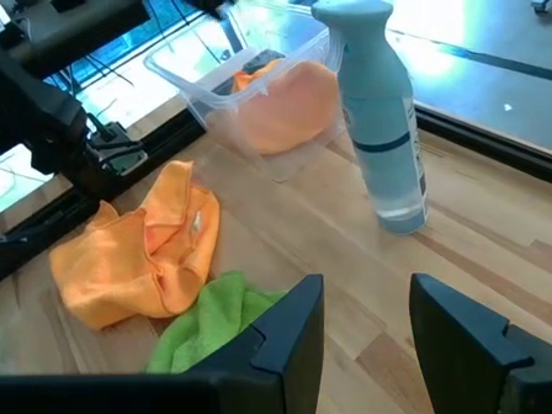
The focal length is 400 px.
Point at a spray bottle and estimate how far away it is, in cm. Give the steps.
Position in the image: (375, 85)
Endpoints: (347, 122), (413, 102)
Span in pixels = √((413 − 347)² + (122 − 102)²) = 69 px
Actual span ≈ 5.5 cm
Depth = focal length × actual span ÷ span in pixels = 400 × 5.5 ÷ 69 = 31.9 cm
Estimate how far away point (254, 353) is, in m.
0.06
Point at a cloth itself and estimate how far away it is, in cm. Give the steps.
Position in the image: (128, 270)
Endpoints: (64, 302), (218, 212)
Span in pixels = √((218 − 64)² + (302 − 212)²) = 178 px
Actual span ≈ 20.7 cm
Depth = focal length × actual span ÷ span in pixels = 400 × 20.7 ÷ 178 = 46.5 cm
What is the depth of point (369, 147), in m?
0.34
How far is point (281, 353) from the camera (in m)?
0.06
